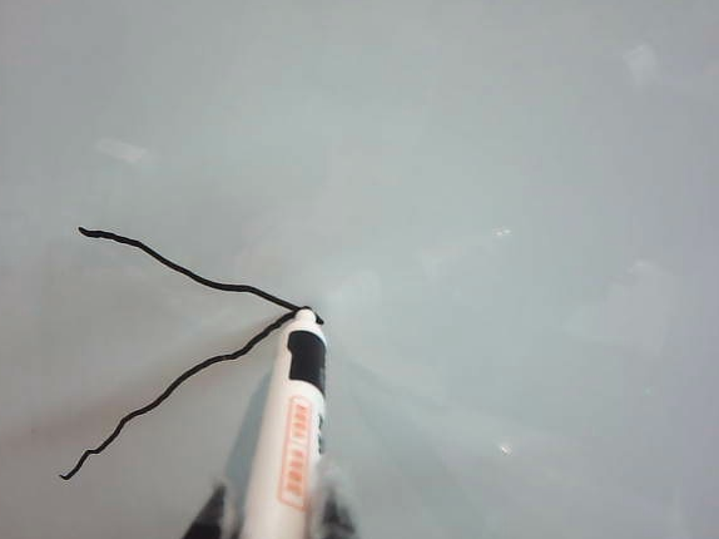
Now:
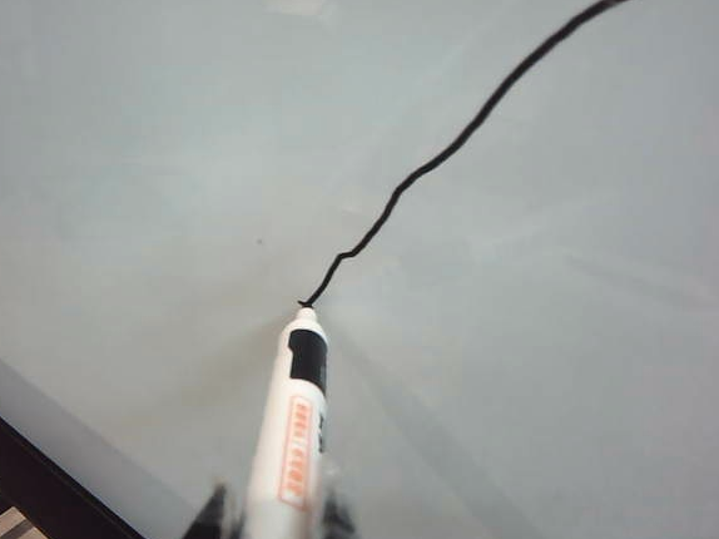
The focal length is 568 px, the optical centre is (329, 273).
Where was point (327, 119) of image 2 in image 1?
[80, 366]
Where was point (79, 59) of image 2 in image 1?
out of view
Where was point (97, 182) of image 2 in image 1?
out of view
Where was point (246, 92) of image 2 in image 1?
[25, 333]
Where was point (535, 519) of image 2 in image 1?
out of view
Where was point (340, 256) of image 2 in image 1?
[88, 451]
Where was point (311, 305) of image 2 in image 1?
[68, 480]
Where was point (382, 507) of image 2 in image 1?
out of view
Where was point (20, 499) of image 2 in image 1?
out of view
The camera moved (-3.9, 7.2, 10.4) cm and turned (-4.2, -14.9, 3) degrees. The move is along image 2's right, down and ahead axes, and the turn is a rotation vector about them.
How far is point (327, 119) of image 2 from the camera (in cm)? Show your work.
Same point in image 1: (80, 366)
Lens distortion: small
Corrected for the turn = (80, 366) rotated by (4.2, 14.9, -3) degrees = (246, 326)
Parallax in y = 326 - 119 = 207 px
Pixels from centre = 326 - 273 = 53 px
Depth = (focal length * move down - pixels from centre * move ahead) / parallax = (568 * 7.2 - 53 * 10.4) / 207 = (4089.6 - 551.2) / 207 = 3538.4 / 207 = 17.1 cm
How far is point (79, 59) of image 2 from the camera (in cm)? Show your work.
Same point in image 1: out of view, so can't triangulate
Estimated depth: about 23.3 cm
